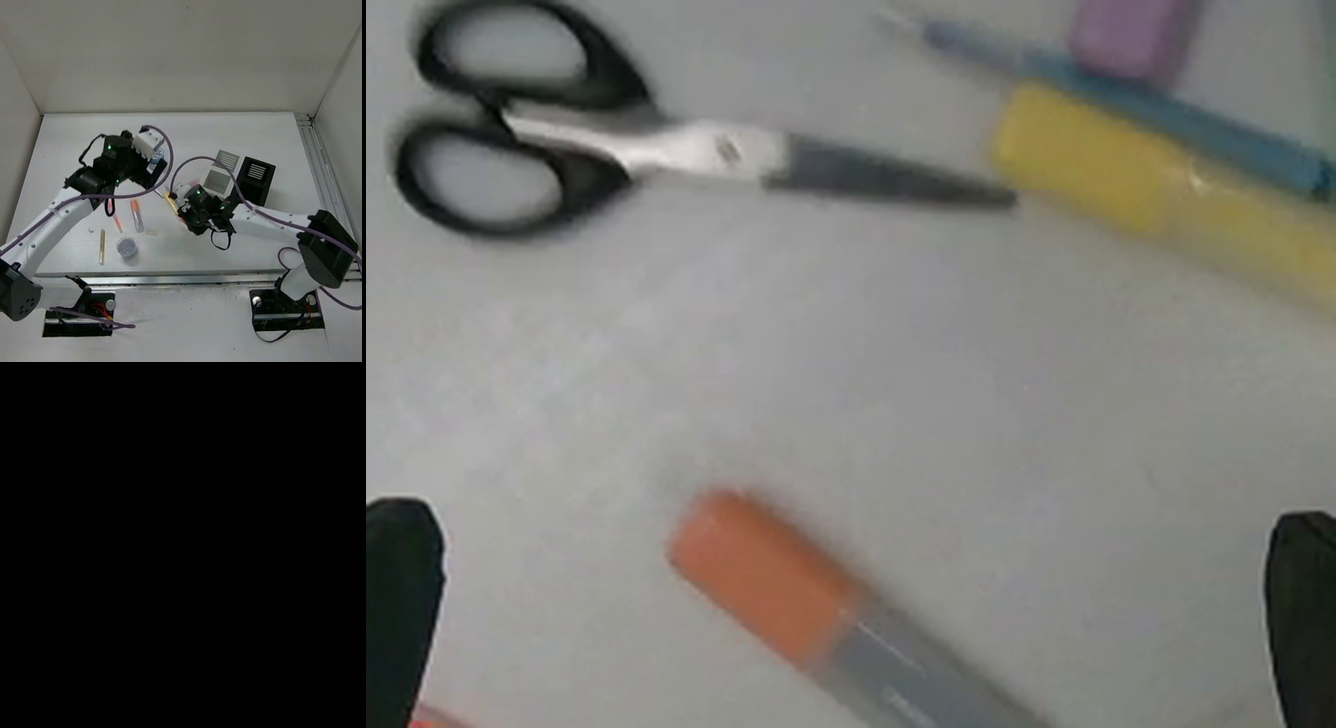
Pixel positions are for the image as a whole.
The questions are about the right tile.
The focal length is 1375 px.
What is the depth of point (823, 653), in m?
0.321
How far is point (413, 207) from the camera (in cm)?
34.9
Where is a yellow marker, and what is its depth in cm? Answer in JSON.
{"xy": [1189, 200], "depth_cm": 31.5}
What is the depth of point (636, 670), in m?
0.341
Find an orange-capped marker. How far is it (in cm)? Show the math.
Position in the image: (844, 638)
Edge pixels: (857, 716), (926, 628)
Span in the image = sqrt((926 - 857)**2 + (716 - 628)**2) = 112 px
Actual span ~ 2.6 cm
Distance from the camera = focal length * actual span / span in the image = 1375 * 2.6 / 112 = 31.9 cm
